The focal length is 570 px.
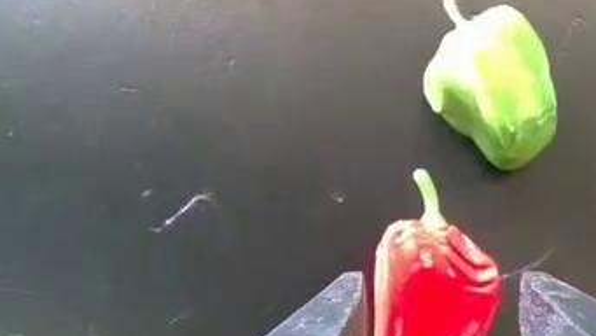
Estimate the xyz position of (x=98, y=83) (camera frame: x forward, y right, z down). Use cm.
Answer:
(16.3, -5.1, -2.2)

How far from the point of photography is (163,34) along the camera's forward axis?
0.17 meters

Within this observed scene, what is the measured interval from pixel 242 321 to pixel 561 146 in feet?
0.31

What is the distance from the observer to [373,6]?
0.17 metres

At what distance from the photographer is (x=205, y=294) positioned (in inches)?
5.52

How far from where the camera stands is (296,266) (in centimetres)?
14.0

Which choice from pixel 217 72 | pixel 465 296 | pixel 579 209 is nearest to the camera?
pixel 465 296

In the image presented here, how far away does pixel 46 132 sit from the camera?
0.522 ft

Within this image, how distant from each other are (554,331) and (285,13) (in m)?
0.12

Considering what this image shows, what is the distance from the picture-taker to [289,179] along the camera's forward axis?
14.9 centimetres

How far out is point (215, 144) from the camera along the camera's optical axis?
6.06 inches

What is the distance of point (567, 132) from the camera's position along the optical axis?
146 mm

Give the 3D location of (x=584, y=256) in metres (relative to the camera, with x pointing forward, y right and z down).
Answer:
(0.134, 0.073, 0.022)

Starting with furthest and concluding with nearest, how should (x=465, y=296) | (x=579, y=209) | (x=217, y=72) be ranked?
(x=217, y=72) → (x=579, y=209) → (x=465, y=296)

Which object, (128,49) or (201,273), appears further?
(128,49)

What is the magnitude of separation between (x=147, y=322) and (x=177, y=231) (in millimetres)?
22

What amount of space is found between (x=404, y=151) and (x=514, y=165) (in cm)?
2.9

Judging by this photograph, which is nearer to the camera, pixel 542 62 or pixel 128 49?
pixel 542 62

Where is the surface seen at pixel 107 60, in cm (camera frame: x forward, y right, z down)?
(16.5, -5.0, -2.8)

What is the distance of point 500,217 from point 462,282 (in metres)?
0.04

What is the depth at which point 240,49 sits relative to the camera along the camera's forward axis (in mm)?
163

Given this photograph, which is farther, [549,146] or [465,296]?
[549,146]

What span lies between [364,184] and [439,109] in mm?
27
